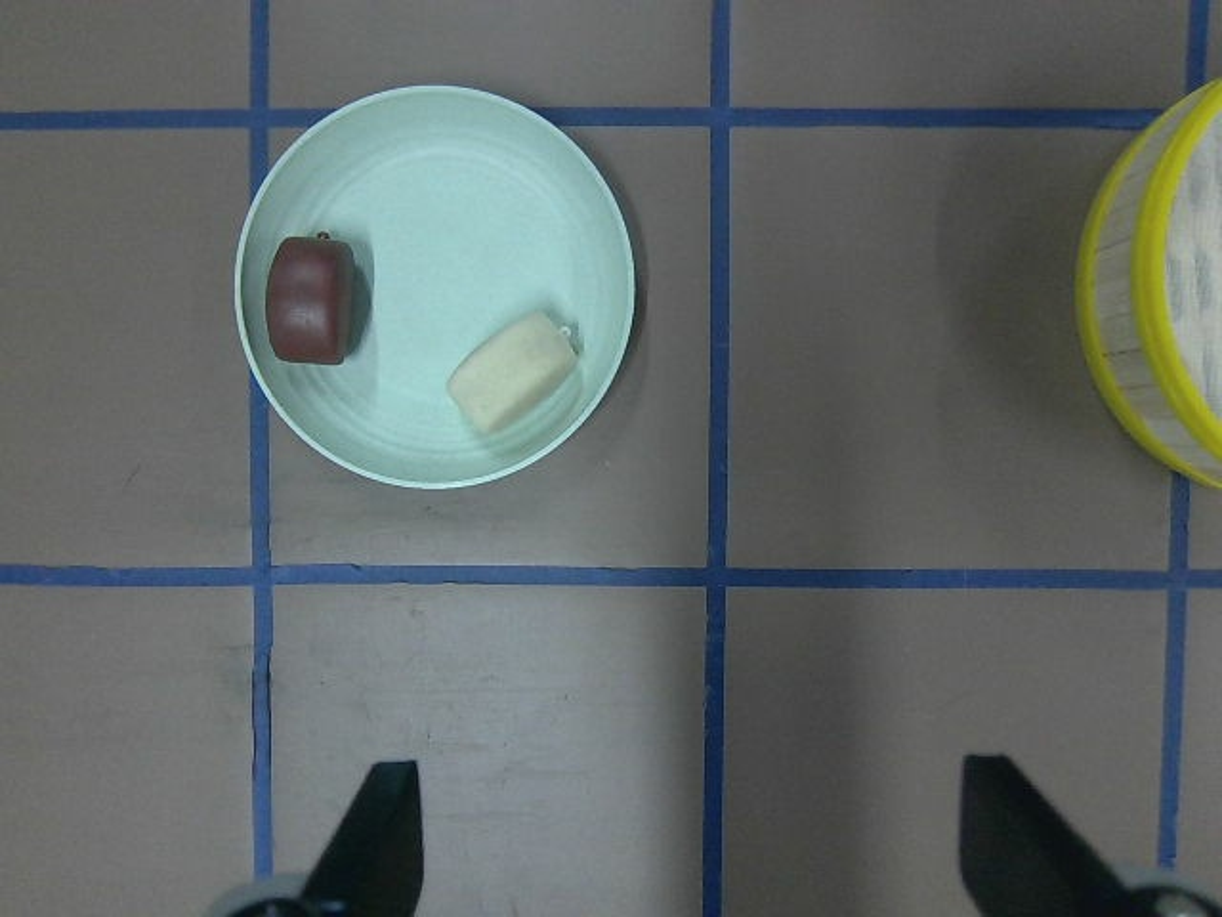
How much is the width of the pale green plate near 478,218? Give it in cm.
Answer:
19.8 cm.
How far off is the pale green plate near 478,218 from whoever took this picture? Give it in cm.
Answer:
45.8 cm.
